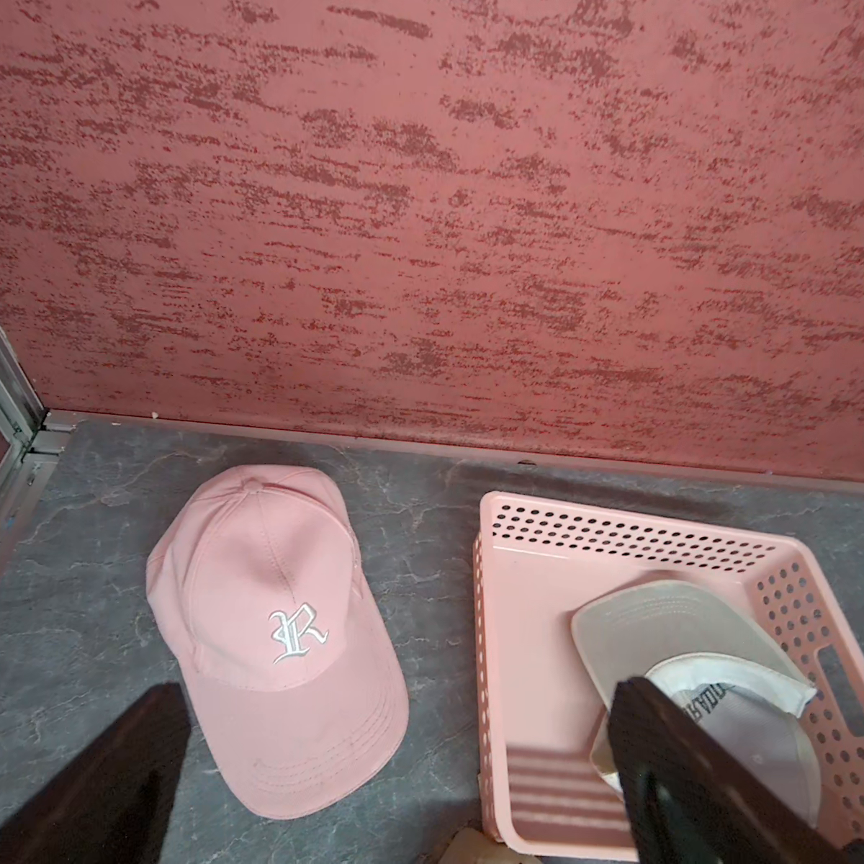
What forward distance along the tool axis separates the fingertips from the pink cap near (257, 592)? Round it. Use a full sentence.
Only counting the approach direction, the pink cap is forward of the fingertip plane by 21 centimetres.
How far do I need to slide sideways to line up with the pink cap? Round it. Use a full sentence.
I need to move sideways to line up with the pink cap, and the move is 10 centimetres left.
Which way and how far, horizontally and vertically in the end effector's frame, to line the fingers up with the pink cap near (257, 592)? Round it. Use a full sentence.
The alignment correction needed for the pink cap near (257, 592) in the end effector's frame is 10 centimetres left and 17 centimetres down.
